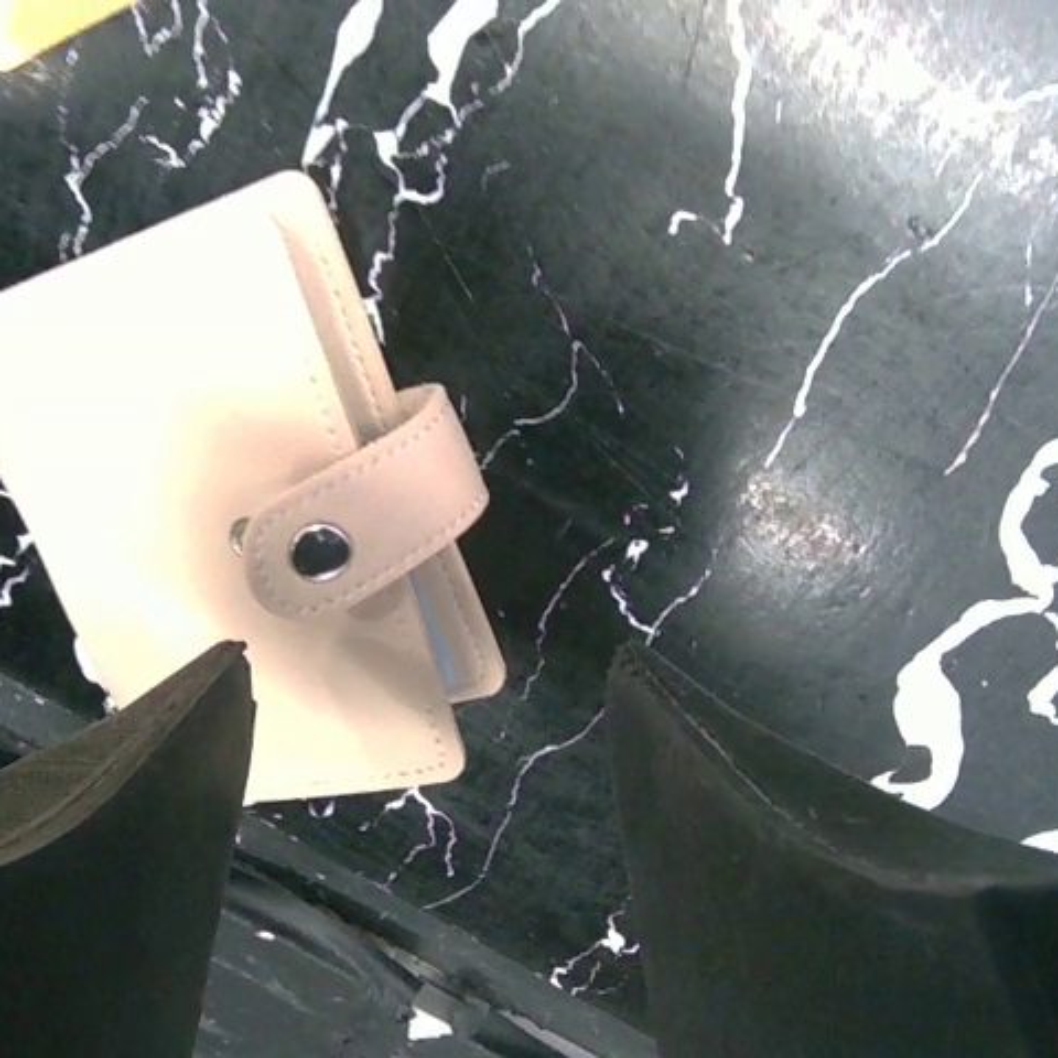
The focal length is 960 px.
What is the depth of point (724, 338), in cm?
15.9
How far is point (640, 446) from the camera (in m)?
0.169
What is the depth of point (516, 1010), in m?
0.233
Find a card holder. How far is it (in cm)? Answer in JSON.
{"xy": [296, 505], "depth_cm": 14.4}
